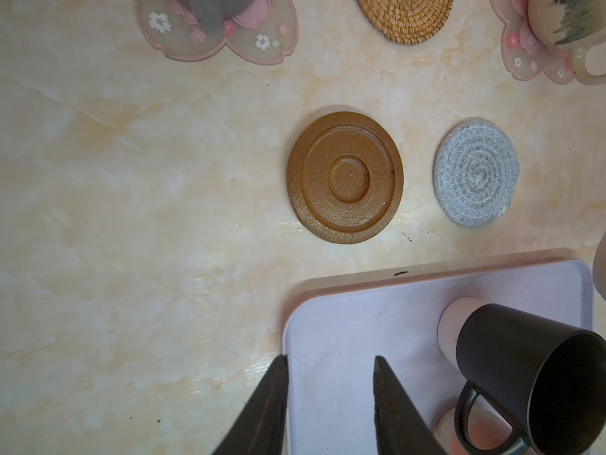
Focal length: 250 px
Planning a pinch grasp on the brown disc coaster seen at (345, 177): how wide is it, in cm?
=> 10.9 centimetres.
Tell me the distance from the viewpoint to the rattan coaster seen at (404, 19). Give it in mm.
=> 239 millimetres.
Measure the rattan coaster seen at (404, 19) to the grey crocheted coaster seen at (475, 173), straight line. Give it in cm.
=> 15.7 centimetres.
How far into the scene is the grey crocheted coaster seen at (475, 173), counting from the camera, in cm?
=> 26.8 centimetres.
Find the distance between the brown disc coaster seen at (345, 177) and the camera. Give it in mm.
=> 231 millimetres.
